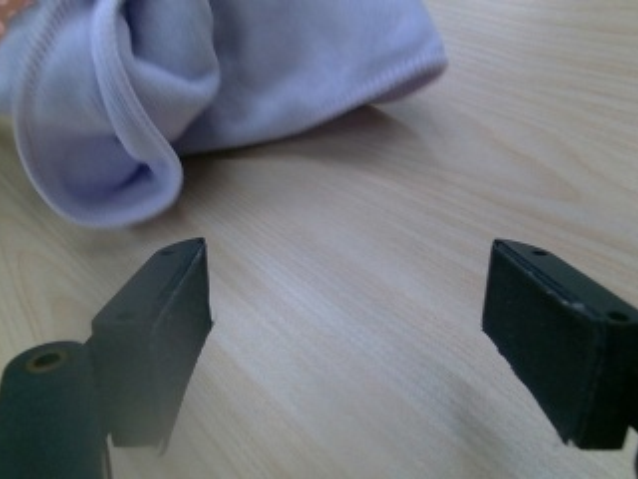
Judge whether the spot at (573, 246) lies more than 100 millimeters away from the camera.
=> yes
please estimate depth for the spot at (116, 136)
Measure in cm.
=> 17.8
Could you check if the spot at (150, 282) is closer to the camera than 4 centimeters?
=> no
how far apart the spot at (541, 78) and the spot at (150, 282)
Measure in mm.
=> 210
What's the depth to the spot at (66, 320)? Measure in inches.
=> 7.0
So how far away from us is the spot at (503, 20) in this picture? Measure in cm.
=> 24.4
